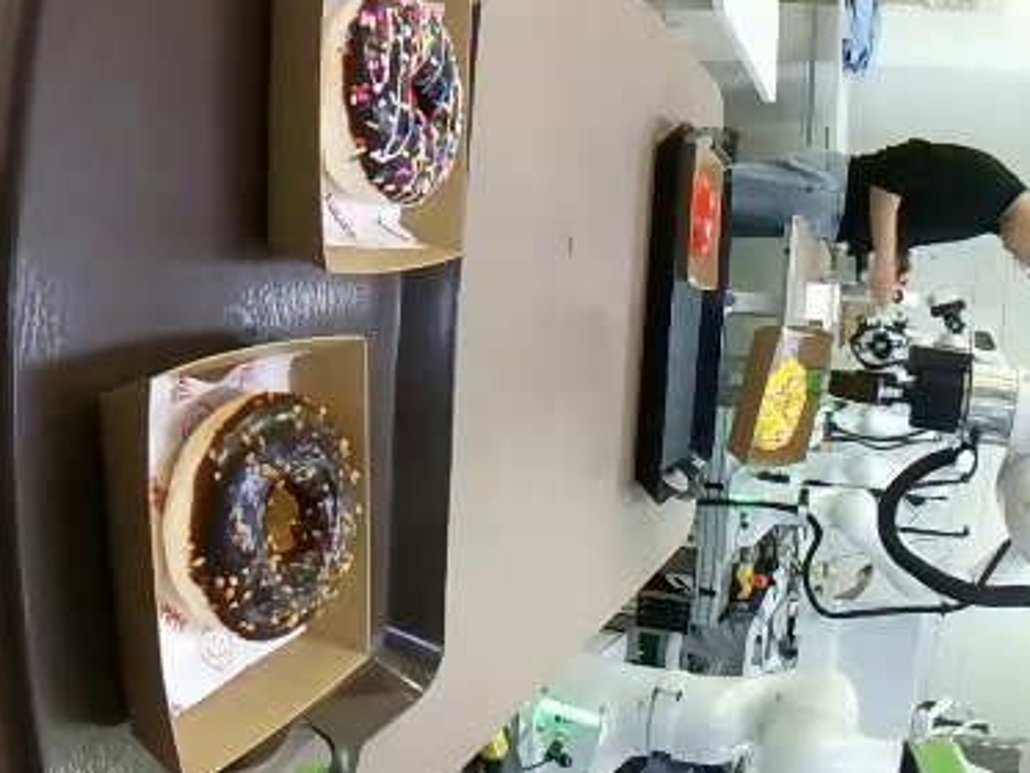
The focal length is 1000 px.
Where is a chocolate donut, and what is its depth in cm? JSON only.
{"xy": [269, 443], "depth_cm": 34.1}
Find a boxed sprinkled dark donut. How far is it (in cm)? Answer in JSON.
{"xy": [374, 6], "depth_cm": 37.9}
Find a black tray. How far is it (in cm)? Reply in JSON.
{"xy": [139, 269], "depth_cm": 31.1}
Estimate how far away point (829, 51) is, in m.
3.619
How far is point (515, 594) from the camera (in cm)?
70.3
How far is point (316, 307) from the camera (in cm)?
42.0
